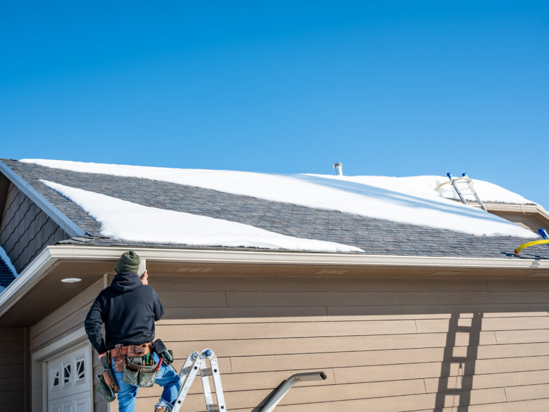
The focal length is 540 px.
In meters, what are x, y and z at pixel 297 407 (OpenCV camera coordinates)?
(0.22, 1.89, 5.04)

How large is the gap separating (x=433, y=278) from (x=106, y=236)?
3810 millimetres

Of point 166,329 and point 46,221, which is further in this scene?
point 46,221

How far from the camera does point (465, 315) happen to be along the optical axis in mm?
6354

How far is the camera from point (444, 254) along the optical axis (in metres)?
6.07

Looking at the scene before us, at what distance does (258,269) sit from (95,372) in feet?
5.80

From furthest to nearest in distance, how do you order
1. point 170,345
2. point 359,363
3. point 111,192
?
point 111,192, point 359,363, point 170,345

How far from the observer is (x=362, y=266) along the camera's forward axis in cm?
544

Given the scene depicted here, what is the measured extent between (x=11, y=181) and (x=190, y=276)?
3.84 meters

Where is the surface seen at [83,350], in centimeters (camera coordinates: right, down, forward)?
(-192, 146, 534)

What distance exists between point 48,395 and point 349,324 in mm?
3792

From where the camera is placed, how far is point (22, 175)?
22.9 ft

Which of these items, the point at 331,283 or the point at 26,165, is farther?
the point at 26,165

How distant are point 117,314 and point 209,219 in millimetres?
2264

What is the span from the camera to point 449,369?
597cm

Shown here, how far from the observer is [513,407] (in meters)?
6.09

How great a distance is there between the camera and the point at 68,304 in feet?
18.4

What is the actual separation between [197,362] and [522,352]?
4.48 metres

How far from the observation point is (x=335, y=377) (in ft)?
17.5

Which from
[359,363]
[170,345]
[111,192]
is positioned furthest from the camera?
[111,192]

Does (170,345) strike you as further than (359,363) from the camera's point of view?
No

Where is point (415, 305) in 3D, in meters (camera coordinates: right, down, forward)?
(1.60, 1.13, 6.12)

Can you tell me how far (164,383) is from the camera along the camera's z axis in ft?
12.5
